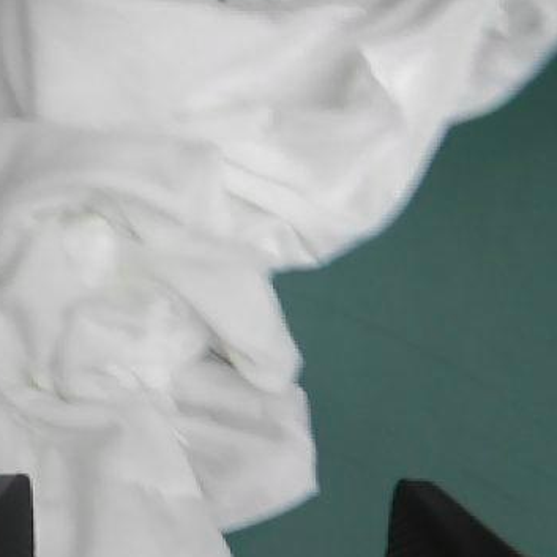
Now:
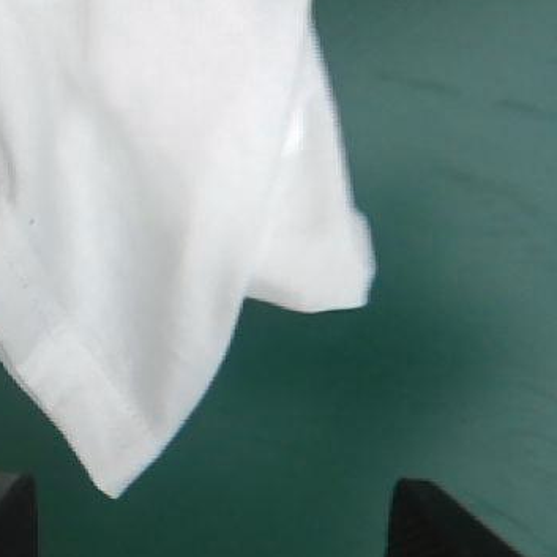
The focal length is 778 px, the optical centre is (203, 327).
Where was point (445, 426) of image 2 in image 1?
out of view
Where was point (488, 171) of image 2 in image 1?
out of view
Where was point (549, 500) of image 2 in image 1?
out of view
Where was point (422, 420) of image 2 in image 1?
out of view
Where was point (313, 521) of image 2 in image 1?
out of view
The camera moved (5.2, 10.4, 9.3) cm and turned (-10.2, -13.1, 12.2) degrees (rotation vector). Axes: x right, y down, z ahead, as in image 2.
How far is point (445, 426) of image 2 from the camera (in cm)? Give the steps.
Same point in image 1: out of view, so can't triangulate
Depth ≈ 20.2 cm
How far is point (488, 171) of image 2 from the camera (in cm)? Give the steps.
Same point in image 1: out of view, so can't triangulate
Depth ≈ 19.3 cm
